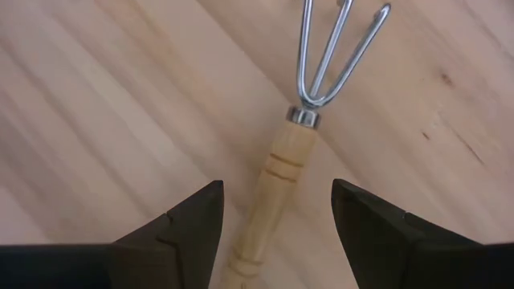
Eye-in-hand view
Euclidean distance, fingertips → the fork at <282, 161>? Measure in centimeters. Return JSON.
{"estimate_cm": 1.2}
